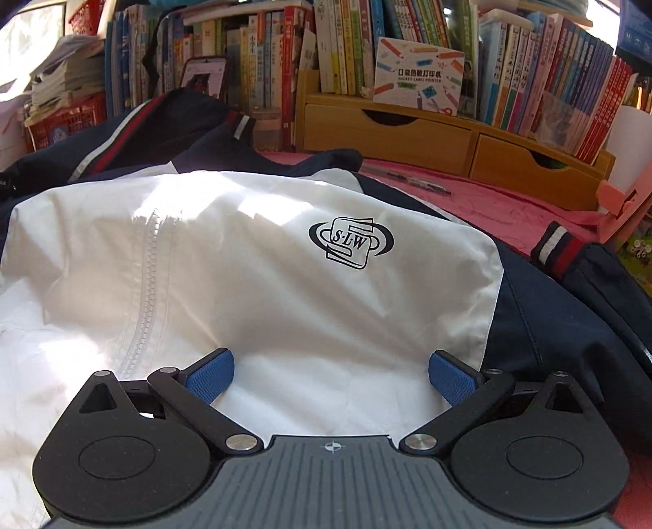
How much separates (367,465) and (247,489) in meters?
0.023

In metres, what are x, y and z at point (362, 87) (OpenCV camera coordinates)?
(0.045, -0.291, 0.392)

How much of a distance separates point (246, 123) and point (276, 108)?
2.49 inches

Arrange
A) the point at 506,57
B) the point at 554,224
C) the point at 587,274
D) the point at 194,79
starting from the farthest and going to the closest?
the point at 194,79
the point at 506,57
the point at 554,224
the point at 587,274

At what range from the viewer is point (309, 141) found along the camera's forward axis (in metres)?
0.408

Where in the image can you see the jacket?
(253, 261)

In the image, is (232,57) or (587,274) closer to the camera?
(587,274)

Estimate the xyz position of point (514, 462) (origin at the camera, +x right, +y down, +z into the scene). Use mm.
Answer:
(35, 36, 44)

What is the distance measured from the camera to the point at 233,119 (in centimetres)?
36.9

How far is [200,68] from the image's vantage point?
14.18 inches

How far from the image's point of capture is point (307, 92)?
0.379m

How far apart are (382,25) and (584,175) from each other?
1.261 feet

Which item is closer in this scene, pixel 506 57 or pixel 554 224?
pixel 554 224

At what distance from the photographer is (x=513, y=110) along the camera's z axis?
1.091 feet

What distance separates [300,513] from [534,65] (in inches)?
20.32

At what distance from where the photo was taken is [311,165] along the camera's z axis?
28.5 cm

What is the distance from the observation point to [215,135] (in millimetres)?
300

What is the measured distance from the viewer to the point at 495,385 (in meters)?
0.076
